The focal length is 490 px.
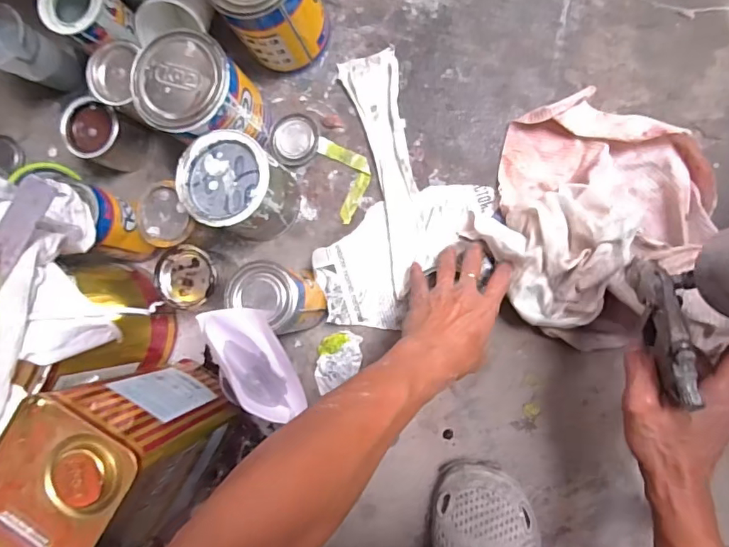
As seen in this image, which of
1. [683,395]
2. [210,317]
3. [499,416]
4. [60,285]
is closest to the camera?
[683,395]

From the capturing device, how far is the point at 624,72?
1.835 ft

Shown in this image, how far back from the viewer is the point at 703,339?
467 millimetres

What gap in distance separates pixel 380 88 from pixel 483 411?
398 mm

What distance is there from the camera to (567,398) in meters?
0.549

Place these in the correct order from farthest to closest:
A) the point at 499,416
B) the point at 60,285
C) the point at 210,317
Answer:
the point at 499,416, the point at 210,317, the point at 60,285

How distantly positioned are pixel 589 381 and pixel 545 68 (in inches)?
14.24

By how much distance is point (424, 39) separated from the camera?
1.963 ft

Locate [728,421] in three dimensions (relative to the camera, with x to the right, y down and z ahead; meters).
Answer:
(0.272, 0.111, 0.367)

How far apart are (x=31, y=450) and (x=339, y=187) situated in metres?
0.399

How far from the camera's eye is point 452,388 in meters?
0.563

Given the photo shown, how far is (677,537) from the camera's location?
0.363m

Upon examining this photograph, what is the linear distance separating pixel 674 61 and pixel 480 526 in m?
0.552

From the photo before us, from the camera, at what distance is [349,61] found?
603mm

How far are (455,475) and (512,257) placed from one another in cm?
24.0

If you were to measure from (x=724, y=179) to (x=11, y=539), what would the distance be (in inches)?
28.91

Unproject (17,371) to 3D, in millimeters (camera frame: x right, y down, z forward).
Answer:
(-291, 82, 416)

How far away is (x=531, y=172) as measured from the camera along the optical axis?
56.4 cm

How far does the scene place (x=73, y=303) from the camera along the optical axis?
0.442m

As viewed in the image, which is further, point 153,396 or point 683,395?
point 153,396

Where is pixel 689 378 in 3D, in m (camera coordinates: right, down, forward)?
(0.236, 0.077, 0.356)

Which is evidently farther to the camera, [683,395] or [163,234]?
[163,234]

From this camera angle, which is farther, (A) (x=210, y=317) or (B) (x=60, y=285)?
(A) (x=210, y=317)
